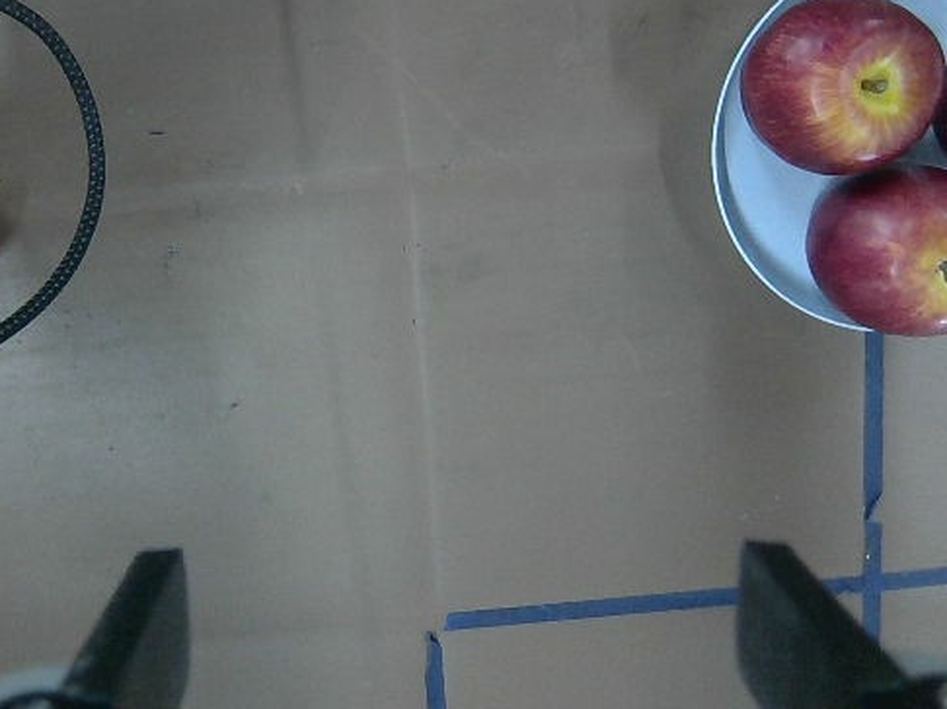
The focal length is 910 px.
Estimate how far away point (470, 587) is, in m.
0.474
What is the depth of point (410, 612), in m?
0.476
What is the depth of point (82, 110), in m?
0.434
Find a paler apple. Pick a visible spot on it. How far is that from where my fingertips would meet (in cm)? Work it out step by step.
Where the fingertips would meet: pixel (457, 570), depth ≈ 16.0 cm
Paler apple: pixel (842, 76), depth ≈ 36.8 cm
Forward = object depth − fingertip depth = 36.8 − 16.0 = 20.8 cm
Right of the fingertips ≈ 17.3 cm
Down from the fingertips ≈ -12.6 cm
Straight-line distance = √(forward² + right² + down²) = √(20.8² + 17.3² + (-12.6)²) = 29.8 cm
